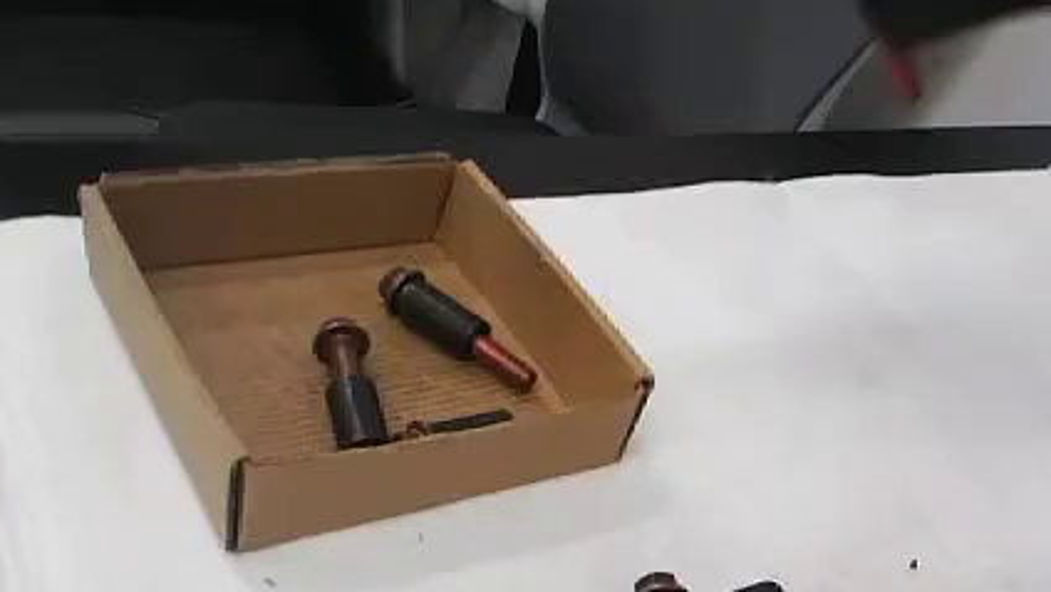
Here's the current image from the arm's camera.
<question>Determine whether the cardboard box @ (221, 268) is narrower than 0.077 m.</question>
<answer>No</answer>
